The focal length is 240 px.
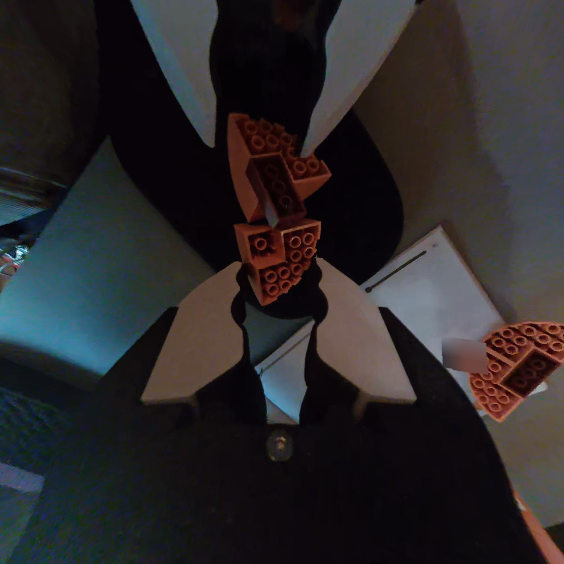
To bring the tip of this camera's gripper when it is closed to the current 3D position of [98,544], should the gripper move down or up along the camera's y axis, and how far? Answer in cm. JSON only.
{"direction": "down", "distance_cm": 5.2}

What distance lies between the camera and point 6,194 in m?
0.162

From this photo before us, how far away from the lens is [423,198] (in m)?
0.154

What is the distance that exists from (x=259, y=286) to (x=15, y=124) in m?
0.173

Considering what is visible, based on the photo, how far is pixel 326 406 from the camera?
0.648 feet

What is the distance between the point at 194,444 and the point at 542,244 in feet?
0.756

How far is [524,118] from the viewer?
5.33 inches

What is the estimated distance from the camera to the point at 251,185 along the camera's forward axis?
4.59 inches

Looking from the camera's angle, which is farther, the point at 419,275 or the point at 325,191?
the point at 419,275

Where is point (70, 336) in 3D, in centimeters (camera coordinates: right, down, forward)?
(-18.7, 4.8, 20.9)

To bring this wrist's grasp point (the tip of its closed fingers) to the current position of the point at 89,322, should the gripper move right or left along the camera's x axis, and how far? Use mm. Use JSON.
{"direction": "left", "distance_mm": 164}

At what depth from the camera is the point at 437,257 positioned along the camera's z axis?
0.543 feet

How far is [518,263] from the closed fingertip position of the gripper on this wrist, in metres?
0.167

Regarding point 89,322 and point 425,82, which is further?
point 89,322

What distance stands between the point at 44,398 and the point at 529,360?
392 millimetres

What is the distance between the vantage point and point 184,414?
6.0 centimetres

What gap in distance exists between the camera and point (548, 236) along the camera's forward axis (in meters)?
0.157

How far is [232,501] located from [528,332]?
0.210m

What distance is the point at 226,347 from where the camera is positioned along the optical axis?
0.076m

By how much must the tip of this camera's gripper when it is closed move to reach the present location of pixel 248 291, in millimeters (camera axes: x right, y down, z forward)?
(-23, 17, 29)

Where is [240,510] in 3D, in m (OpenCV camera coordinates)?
(-0.007, 0.040, 0.041)

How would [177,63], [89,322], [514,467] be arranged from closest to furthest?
[177,63] < [89,322] < [514,467]

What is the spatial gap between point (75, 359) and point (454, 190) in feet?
1.101

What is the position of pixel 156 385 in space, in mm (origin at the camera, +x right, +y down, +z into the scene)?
(-34, 28, 65)

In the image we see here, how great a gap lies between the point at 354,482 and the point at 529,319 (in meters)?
0.220

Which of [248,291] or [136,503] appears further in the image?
[248,291]

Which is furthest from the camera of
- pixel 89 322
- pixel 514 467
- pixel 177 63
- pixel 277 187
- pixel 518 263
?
pixel 514 467
